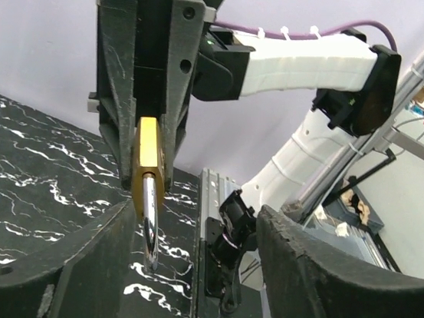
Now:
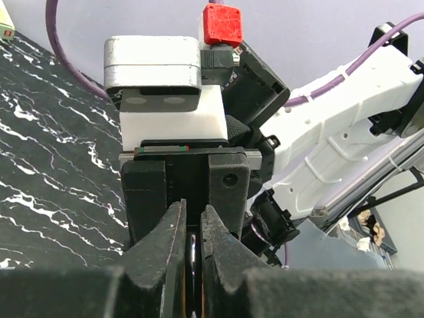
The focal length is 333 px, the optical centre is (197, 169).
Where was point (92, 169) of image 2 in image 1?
[56, 207]
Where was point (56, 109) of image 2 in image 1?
[11, 152]
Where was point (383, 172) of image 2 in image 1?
[347, 158]
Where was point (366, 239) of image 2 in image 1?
[343, 224]
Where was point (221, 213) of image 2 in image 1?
moved
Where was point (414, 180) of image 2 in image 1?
[384, 157]
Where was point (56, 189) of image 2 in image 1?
[19, 235]
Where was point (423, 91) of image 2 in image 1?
moved
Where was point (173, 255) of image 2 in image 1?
on the gripper
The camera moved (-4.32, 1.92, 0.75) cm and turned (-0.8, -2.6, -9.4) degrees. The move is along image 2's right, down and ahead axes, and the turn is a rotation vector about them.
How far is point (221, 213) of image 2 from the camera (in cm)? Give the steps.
In image 1: it moved, so can't triangulate
Estimated depth ≈ 17.5 cm
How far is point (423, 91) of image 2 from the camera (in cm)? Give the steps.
In image 1: it moved, so can't triangulate
Estimated depth ≈ 34.9 cm
